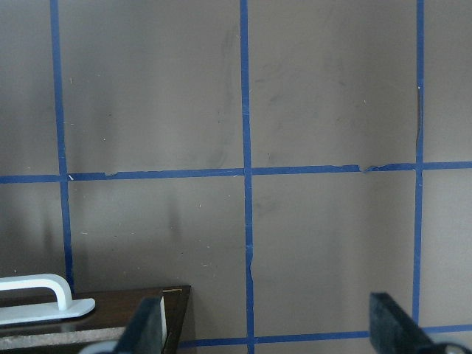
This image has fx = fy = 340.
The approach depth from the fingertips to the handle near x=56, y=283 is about 16.8 centimeters.
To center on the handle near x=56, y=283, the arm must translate left.
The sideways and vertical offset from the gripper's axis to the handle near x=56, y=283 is 19.2 centimeters to the left and 6.4 centimeters down.
